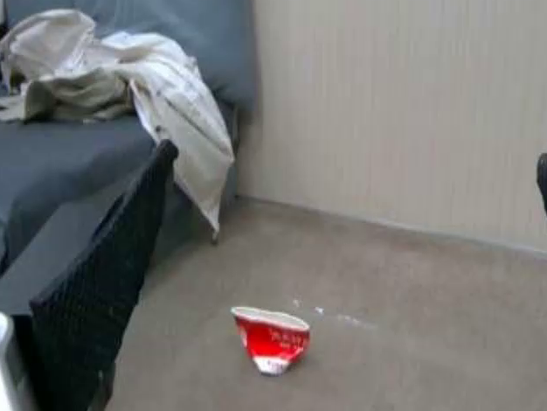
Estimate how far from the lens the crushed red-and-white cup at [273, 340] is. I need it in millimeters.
841 millimetres
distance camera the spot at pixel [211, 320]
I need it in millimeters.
970 millimetres
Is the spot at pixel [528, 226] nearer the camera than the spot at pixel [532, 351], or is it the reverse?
The spot at pixel [532, 351]
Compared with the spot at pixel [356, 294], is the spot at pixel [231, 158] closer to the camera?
No
